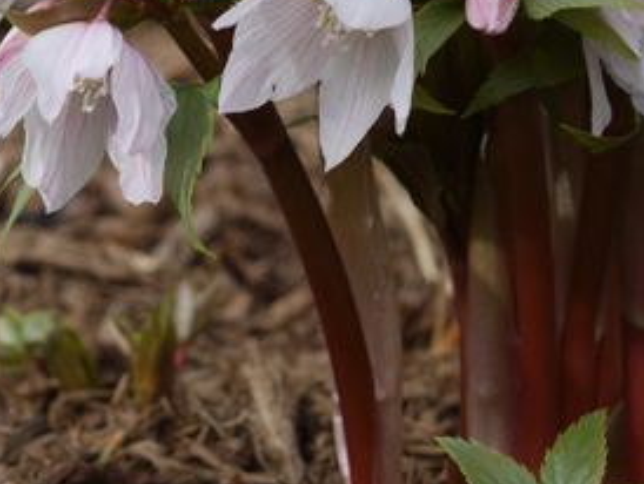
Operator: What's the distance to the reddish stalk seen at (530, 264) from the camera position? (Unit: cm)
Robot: 69.6 cm from the camera.
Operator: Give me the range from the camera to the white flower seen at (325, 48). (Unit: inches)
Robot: It's 25.3 in away.
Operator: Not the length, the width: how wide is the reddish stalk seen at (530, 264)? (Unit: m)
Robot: Best guess: 0.012 m.
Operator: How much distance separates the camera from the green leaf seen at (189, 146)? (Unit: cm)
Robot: The camera is 64.6 cm from the green leaf seen at (189, 146).
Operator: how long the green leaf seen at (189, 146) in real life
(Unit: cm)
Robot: Roughly 4.4 cm.
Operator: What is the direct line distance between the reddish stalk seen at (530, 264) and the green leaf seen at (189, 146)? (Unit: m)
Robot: Somewhere around 0.110 m.
